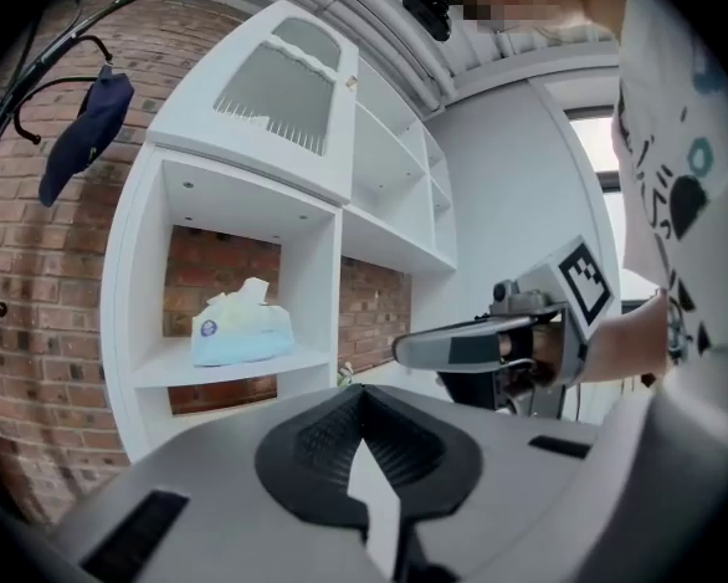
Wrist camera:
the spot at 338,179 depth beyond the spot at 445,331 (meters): 0.142
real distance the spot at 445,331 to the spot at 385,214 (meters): 0.688
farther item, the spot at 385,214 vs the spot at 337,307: spot at 385,214
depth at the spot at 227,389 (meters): 0.398
